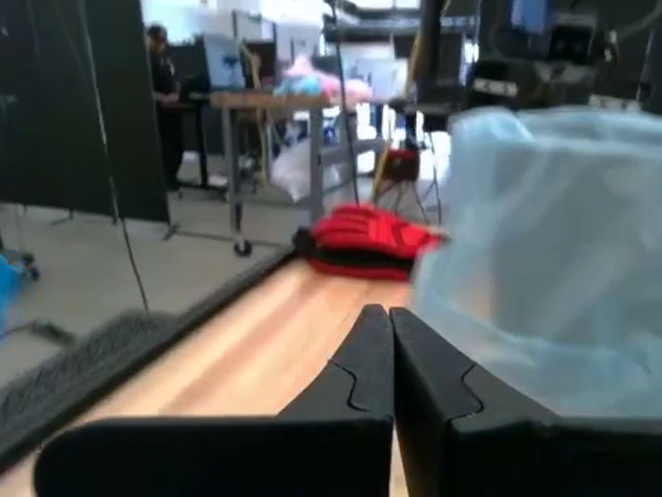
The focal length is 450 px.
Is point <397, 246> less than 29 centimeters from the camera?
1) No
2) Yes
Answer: 1
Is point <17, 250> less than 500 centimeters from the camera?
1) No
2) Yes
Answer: 2
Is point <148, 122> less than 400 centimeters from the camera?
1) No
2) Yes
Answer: 2
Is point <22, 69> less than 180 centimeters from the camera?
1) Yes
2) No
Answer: 2
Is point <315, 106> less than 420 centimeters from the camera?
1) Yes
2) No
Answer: 1
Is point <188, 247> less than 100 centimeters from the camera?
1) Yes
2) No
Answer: 2
